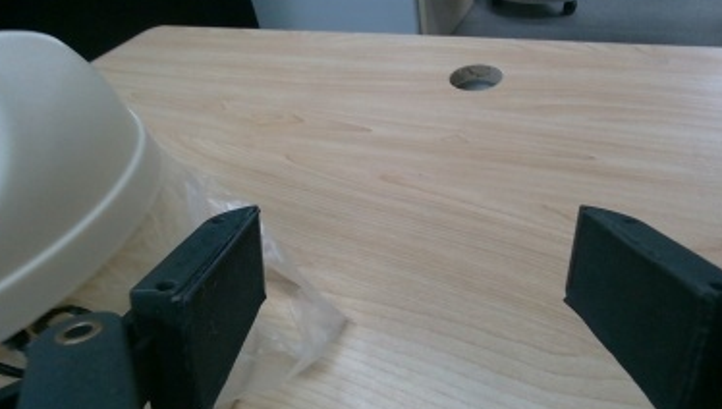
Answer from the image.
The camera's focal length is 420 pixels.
The z-distance from the camera to the lid at (49, 164) is 12 cm.
The point at (300, 37) appears at a camera distance of 54 cm.
The z-distance from the camera to the point at (10, 180) is 11 cm.
As far as I can tell, the point at (327, 272) is 26 cm from the camera.
